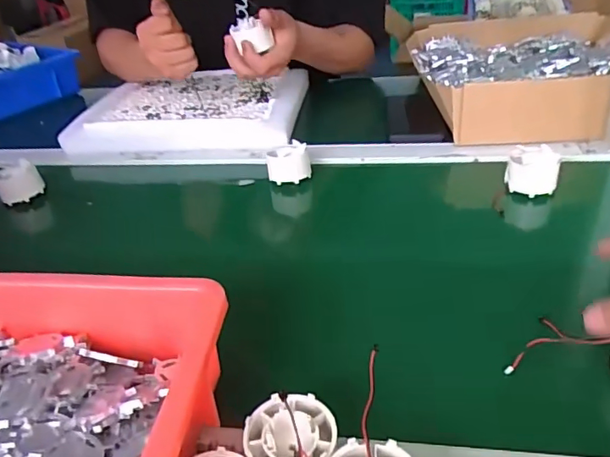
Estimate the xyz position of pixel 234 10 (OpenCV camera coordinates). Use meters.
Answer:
(-0.125, -0.385, 0.907)

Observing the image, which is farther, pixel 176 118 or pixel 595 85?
pixel 176 118

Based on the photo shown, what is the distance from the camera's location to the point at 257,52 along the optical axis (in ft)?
2.115

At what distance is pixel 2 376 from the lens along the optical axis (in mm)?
340

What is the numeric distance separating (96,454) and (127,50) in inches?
32.41

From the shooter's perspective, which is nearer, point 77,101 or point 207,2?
point 207,2

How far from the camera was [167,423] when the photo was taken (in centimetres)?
25.5

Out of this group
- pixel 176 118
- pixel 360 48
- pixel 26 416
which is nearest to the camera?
pixel 26 416

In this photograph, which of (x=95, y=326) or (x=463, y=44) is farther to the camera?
(x=463, y=44)

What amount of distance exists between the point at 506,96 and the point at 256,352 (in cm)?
75.5

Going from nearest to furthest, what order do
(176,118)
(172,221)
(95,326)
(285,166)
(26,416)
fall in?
1. (26,416)
2. (95,326)
3. (285,166)
4. (176,118)
5. (172,221)

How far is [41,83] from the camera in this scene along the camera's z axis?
0.923m

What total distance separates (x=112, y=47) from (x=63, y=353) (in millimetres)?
742

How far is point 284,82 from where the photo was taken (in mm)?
865

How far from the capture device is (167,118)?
760 mm

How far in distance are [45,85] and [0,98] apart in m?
0.081

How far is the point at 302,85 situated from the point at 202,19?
0.223m

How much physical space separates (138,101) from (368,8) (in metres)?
0.445

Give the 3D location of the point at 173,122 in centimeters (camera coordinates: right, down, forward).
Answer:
(-19.5, -15.8, 76.2)

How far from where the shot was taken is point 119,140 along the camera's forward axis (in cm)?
75.5

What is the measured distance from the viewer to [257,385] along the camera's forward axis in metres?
1.137

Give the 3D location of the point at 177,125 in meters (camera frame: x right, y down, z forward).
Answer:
(-0.189, -0.152, 0.761)

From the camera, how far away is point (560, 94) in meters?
0.646
